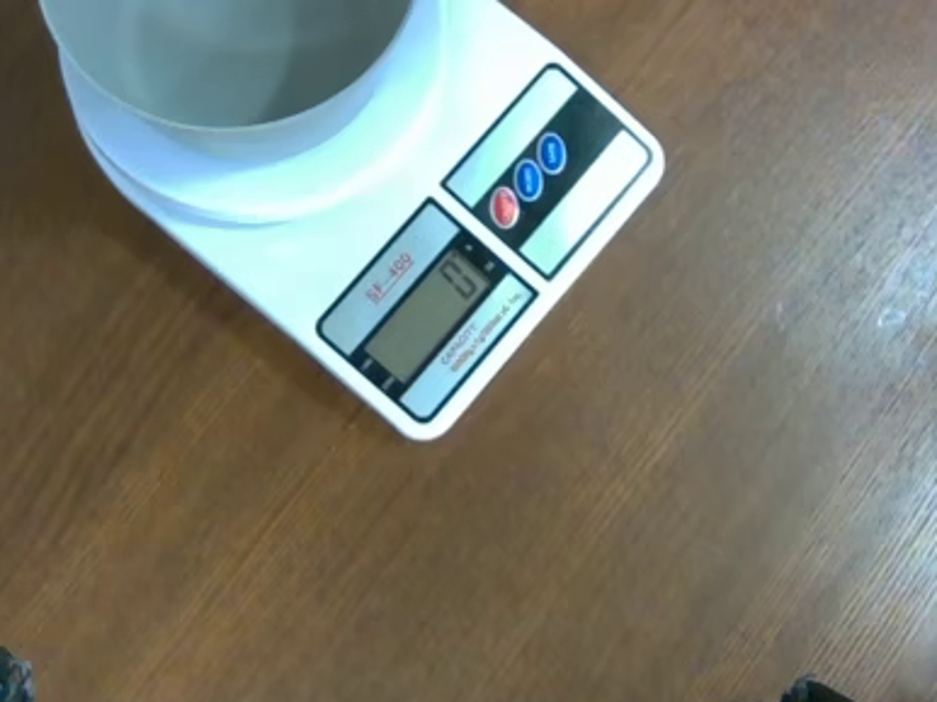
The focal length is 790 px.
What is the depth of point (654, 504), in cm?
30.7
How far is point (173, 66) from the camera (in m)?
0.279
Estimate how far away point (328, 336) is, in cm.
29.1
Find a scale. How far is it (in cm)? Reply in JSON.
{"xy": [404, 241], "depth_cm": 29.5}
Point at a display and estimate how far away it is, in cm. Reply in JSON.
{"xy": [438, 304], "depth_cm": 29.6}
